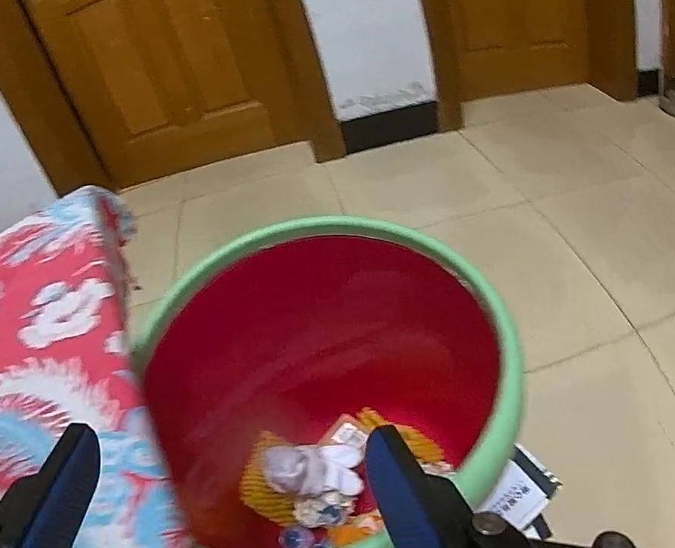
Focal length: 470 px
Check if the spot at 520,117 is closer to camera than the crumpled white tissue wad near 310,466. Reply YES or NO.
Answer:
NO
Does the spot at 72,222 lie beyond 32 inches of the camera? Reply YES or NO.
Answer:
NO
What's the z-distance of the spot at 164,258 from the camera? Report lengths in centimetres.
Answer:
131.4 centimetres
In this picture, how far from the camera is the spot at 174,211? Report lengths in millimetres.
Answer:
1505 millimetres
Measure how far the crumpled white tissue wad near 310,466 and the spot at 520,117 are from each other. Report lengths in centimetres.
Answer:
158.1 centimetres
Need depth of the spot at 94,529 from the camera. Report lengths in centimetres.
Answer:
15.9 centimetres
